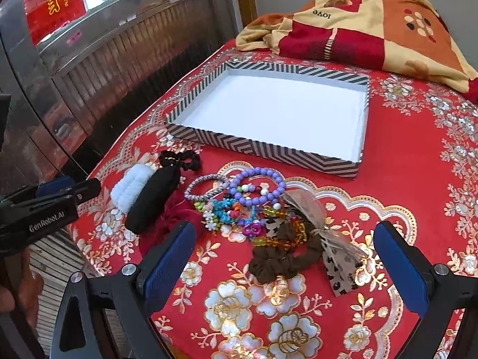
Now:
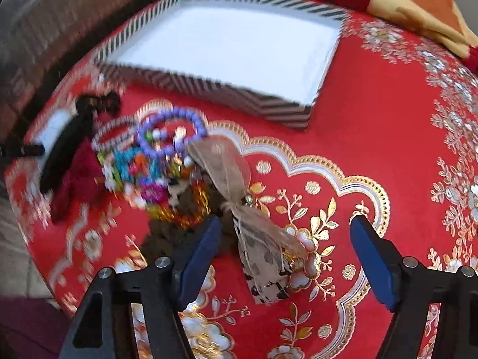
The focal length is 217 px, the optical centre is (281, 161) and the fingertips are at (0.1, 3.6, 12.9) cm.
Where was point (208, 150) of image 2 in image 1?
[296, 197]
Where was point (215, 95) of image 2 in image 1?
[289, 157]
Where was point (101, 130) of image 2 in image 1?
[191, 184]
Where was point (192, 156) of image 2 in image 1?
[287, 202]
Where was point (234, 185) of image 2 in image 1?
[319, 218]
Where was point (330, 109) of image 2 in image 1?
[369, 161]
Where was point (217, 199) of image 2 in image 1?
[308, 228]
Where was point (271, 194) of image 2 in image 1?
[338, 223]
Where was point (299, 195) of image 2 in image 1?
[356, 222]
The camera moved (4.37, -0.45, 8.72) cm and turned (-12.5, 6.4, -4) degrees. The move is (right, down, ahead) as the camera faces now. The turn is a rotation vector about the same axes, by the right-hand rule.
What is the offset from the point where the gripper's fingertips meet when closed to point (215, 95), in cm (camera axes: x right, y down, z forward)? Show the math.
In image 1: (289, 157)
Lens distortion: too large to triangulate
Depth ≈ 19.4 cm
Right of the camera ≈ -6.2 cm
Down from the camera ≈ -6.3 cm
Offset = (right, down, depth) - fingertips = (-6.2, -6.3, 19.4) - (0.1, 3.6, 12.9) = (-6.3, -9.9, 6.5) cm
Between the fingers? no
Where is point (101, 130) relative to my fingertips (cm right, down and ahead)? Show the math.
In image 1: (191, 184)
Lens distortion: too large to triangulate
Depth ≈ 17.5 cm
Right of the camera ≈ -19.7 cm
Down from the camera ≈ -3.3 cm
Offset = (right, down, depth) - fingertips = (-19.7, -3.3, 17.5) - (0.1, 3.6, 12.9) = (-19.8, -6.9, 4.6) cm
Between the fingers? no
